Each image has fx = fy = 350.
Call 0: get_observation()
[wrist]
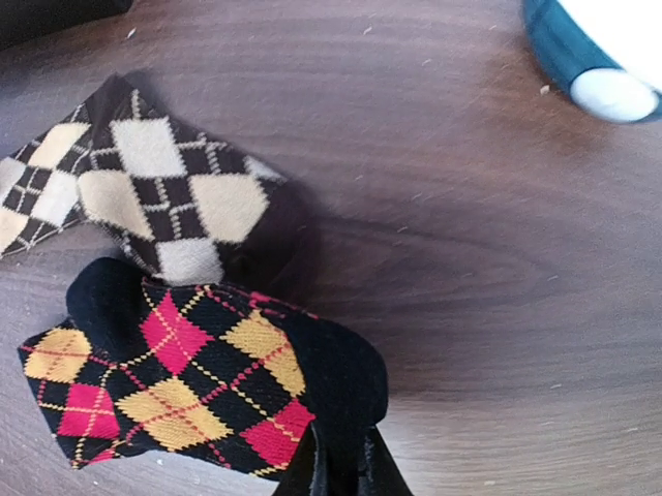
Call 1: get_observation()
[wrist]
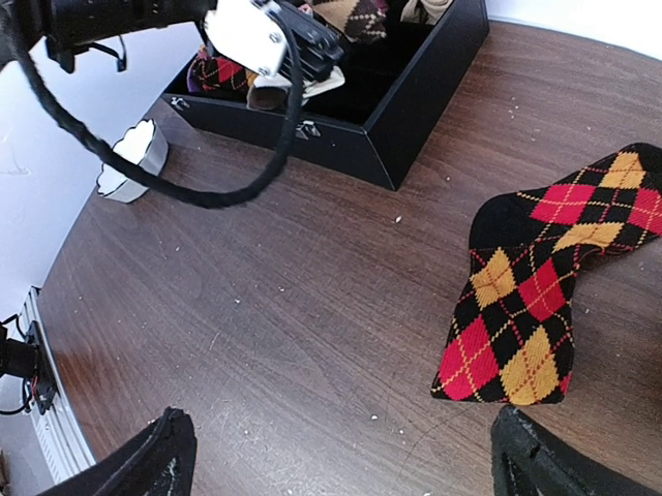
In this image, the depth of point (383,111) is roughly 9.1 inches.
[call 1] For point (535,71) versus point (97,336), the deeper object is point (97,336).
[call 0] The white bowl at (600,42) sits 4.1 inches from the camera.
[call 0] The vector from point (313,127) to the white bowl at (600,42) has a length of 5.6 inches.
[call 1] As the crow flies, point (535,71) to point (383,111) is 7.4 inches.
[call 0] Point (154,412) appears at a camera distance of 5.6 inches.
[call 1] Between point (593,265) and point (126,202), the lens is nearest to point (593,265).
